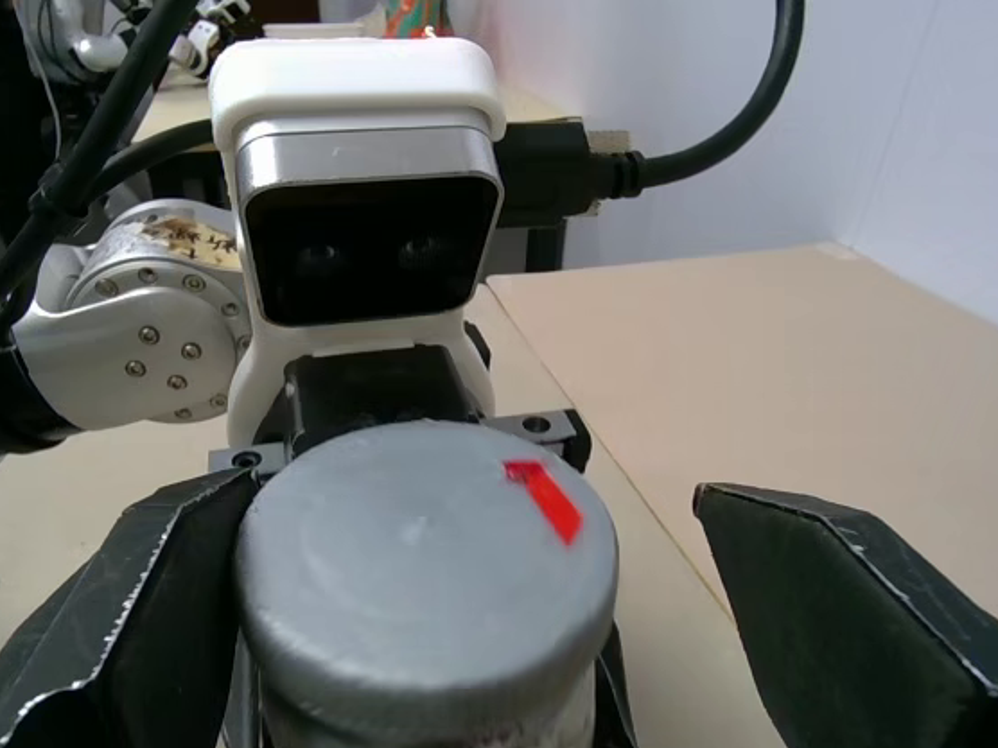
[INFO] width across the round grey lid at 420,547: 42 millimetres
